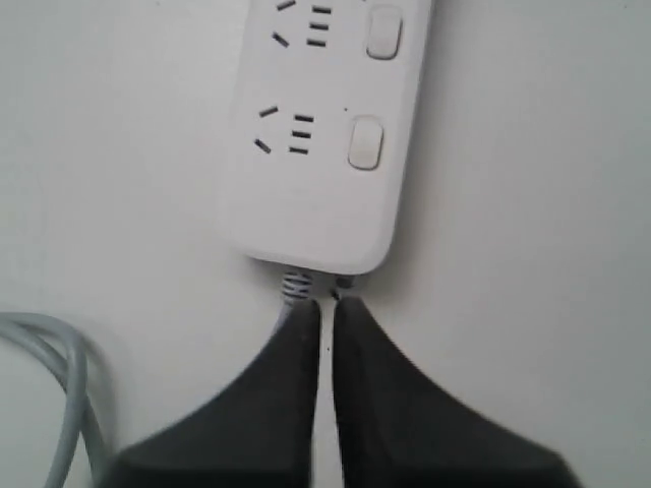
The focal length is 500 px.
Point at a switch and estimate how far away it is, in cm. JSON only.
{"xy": [385, 33], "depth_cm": 18.8}
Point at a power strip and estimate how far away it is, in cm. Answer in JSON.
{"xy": [329, 80], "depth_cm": 18.9}
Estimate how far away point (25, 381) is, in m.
0.23
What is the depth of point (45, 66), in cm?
23.5
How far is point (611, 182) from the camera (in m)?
0.20
